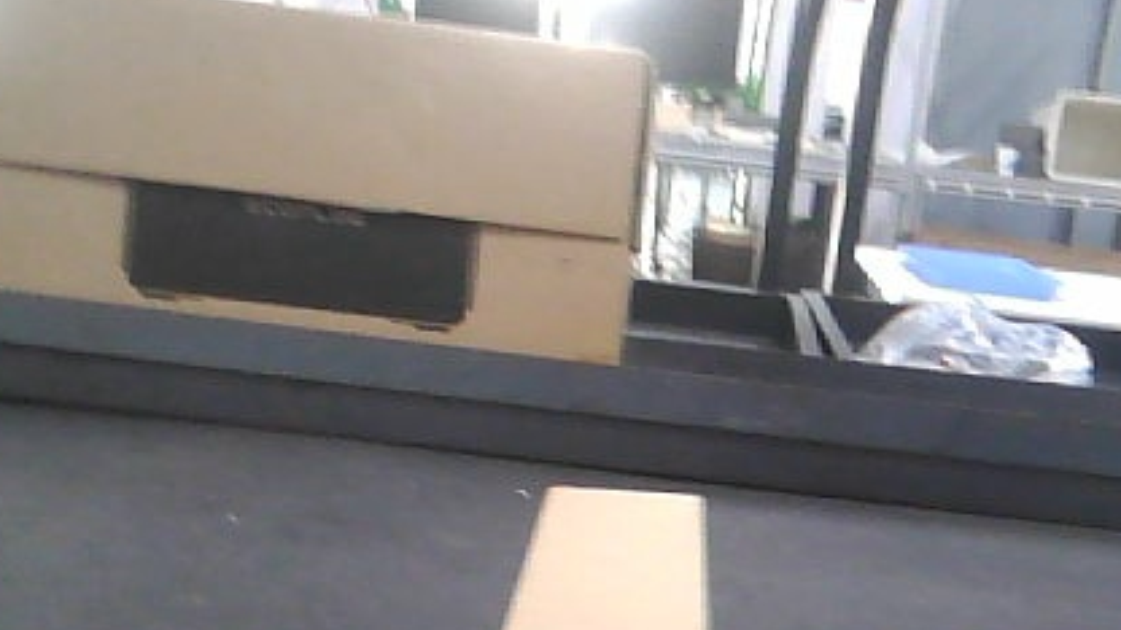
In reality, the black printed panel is 0.073 meters wide.
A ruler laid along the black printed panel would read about 0.247 meters.
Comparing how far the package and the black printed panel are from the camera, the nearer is the package.
